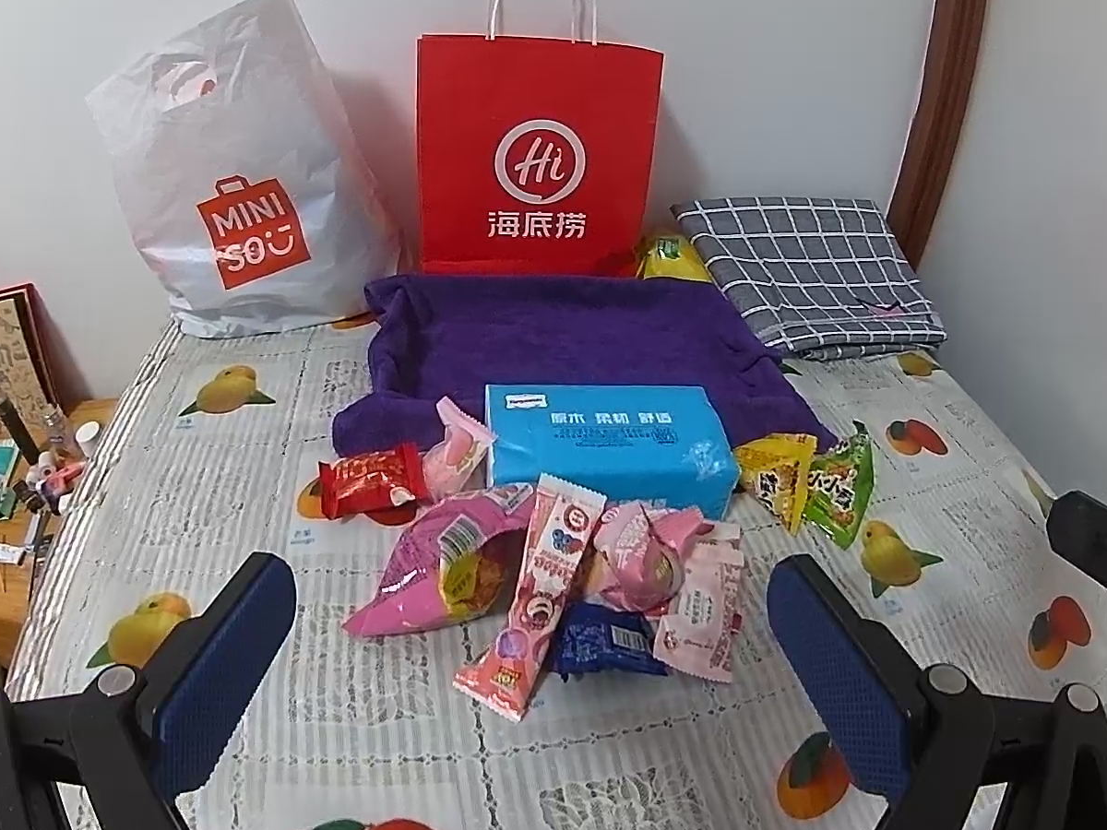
In a left-right flipped copy of this picture, which side would the red packet seen at <366, 481> be on relative to the blue tissue pack, left or right?
Right
After an up-down flip of the picture, where would the blue tissue pack sit relative to the red packet seen at <366, 481>: left or right?
Right
If you covered the half of the photo that doesn't show the folded checked cloth seen at <808, 269>, which half would stay visible, right or left?
Right
Would the left arm have the shorter reach to the folded checked cloth seen at <808, 269>, if arms stood at the photo's left and right edges?
No
